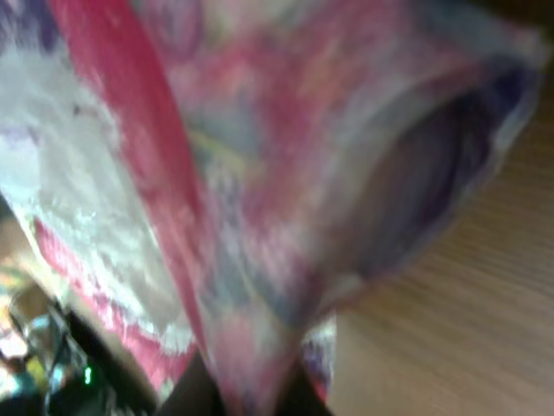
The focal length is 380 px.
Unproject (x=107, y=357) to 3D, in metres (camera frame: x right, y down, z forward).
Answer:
(-0.228, 0.202, 0.484)

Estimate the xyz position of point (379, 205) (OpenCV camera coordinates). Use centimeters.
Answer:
(2.1, -0.1, 8.2)

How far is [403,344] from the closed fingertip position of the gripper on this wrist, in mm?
58

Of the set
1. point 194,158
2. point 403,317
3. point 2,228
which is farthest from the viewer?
point 2,228

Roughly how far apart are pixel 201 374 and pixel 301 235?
0.033 meters

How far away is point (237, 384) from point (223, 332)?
0.49 inches

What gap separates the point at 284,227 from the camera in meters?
0.080

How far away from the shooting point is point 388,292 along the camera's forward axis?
0.118 metres

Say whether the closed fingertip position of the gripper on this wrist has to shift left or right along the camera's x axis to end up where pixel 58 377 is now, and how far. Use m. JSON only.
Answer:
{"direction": "left", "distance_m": 0.286}

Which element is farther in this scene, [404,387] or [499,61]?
[404,387]

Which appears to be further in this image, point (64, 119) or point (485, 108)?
point (64, 119)

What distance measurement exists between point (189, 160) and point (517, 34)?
0.239 ft

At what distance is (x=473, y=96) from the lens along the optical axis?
7.5cm

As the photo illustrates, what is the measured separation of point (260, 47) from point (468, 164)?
0.170 ft

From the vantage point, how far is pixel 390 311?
121 mm

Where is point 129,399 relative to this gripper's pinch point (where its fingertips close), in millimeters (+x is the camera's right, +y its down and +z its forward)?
(-182, 215, 375)

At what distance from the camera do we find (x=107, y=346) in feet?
1.567

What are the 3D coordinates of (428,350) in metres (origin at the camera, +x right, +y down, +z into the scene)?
(0.046, 0.043, 0.118)

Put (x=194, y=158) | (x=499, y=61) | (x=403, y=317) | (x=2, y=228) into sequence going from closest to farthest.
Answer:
1. (x=499, y=61)
2. (x=194, y=158)
3. (x=403, y=317)
4. (x=2, y=228)

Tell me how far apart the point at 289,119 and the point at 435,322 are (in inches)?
2.88

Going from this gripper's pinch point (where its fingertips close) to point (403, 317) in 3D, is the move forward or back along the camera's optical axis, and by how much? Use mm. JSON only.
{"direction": "forward", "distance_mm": 24}

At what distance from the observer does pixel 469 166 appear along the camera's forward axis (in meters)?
0.084

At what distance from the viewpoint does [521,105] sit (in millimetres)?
76

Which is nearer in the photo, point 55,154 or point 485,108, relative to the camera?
point 485,108

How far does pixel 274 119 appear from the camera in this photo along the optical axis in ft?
0.275

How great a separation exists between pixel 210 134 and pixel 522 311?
0.085m

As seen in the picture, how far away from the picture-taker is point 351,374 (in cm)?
15.0
